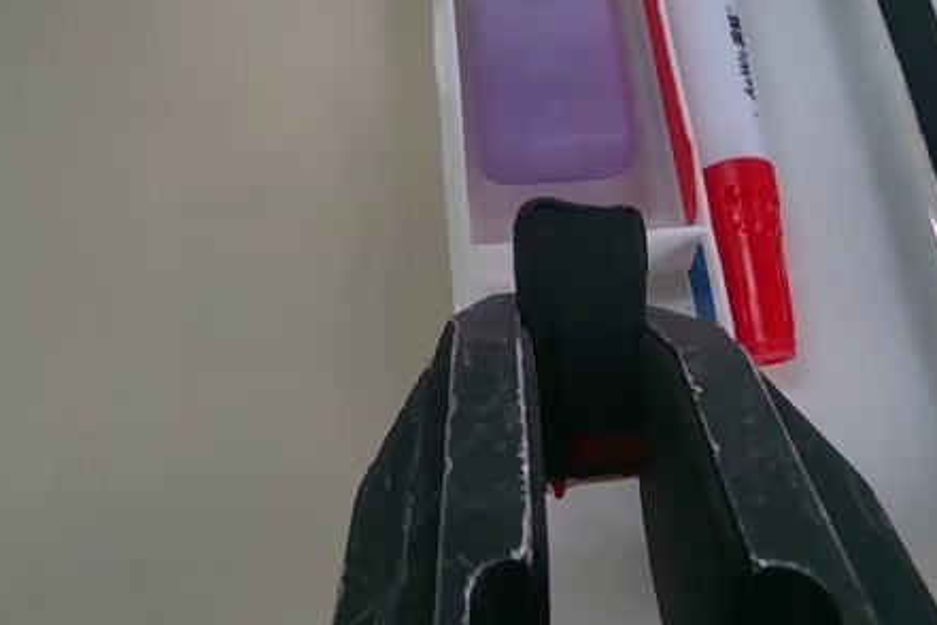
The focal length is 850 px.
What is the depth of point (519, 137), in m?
0.13
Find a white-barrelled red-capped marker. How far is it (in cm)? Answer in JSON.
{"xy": [717, 81], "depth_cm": 13.8}
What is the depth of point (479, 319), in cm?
8.7
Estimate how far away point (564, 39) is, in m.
0.14
